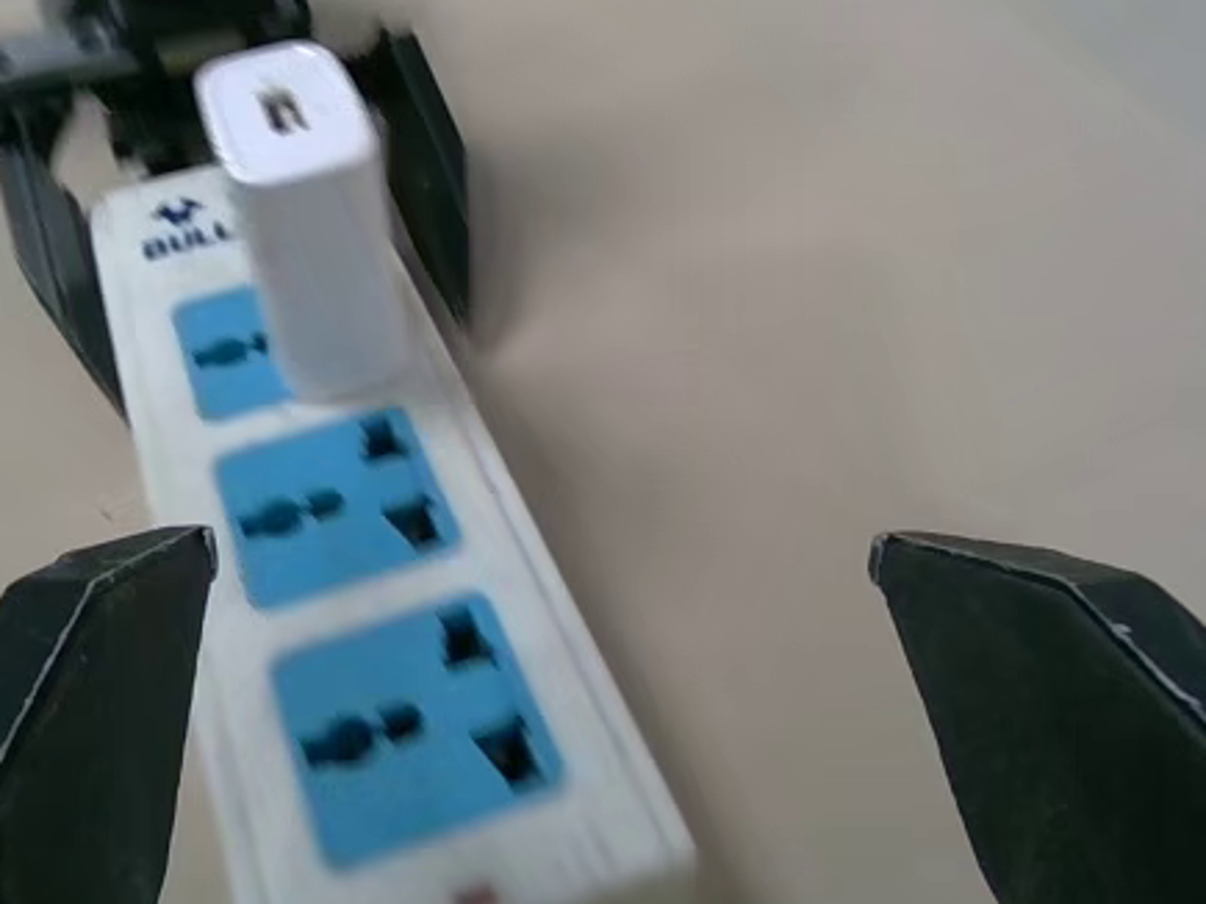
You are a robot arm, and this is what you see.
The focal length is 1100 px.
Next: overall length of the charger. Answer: approx. 61 mm
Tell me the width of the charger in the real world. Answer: approx. 24 mm
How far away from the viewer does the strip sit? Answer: approx. 157 mm
